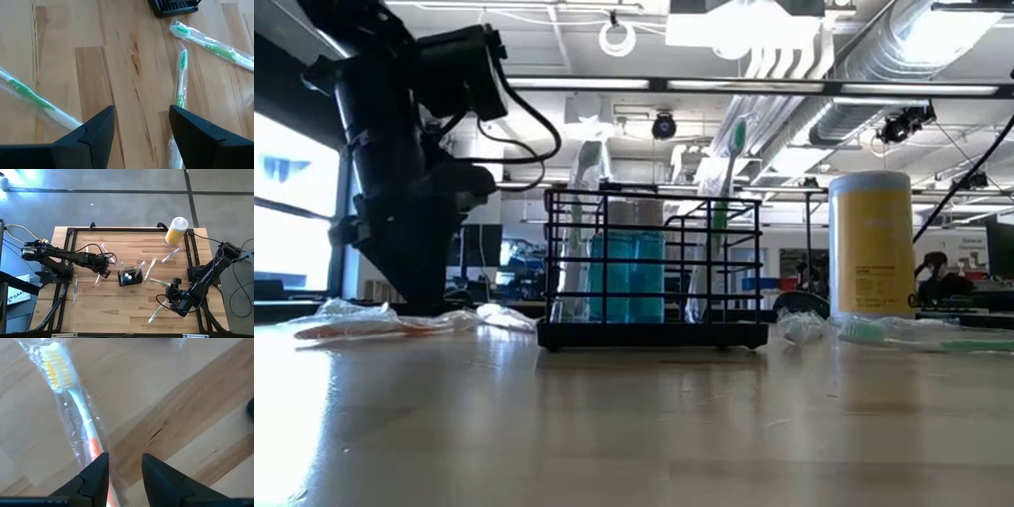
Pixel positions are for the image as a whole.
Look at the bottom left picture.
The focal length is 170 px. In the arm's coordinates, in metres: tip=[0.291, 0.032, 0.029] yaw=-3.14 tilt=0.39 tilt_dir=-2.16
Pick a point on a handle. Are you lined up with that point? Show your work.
Handle: at (92, 447)
Going straight down, the gripper lands at: (115, 456)
Gap right in the image ≈ -0.018 m
Gap up in the image ≈ 0.008 m
Image right, in the arm's axes = (cos(yaw), sin(yaw)) = (cos(-3.14), sin(-3.14)) = (-1.000, -0.002)
Image up, in the arm's axes = (-sin(yaw), cos(yaw)) = (0.002, -1.000)
Move = gap right × image right + gap up × image up = -0.018 × (-1.000, -0.002) + 0.008 × (0.002, -1.000) = (0.018, -0.008) m
Goal = tip + move = (0.291, 0.032) + (0.018, -0.008) = (0.309, 0.024) m
Length of the move = √(0.018² + (-0.008)²) = 0.01970 m
Lined up (within 0.02 m)? 0.01970 < 0.02, so yes
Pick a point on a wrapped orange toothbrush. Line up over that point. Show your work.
Wrapped orange toothbrush: at (72, 404)
Going straight down, the gripper lands at: (115, 456)
Gap right in the image ≈ -0.032 m
Gap up in the image ≈ 0.039 m
Image right, in the arm's axes = (cos(yaw), sin(yaw)) = (cos(-3.14), sin(-3.14)) = (-1.000, -0.002)
Image up, in the arm's axes = (-sin(yaw), cos(yaw)) = (0.002, -1.000)
Move = gap right × image right + gap up × image up = -0.032 × (-1.000, -0.002) + 0.039 × (0.002, -1.000) = (0.032, -0.039) m
Goal = tip + move = (0.291, 0.032) + (0.032, -0.039) = (0.323, -0.007) m
Length of the move = √(0.032² + (-0.039)²) = 0.050 m
Lined up to begin with (within 0.02 m)? 0.050 ≥ 0.02, so no
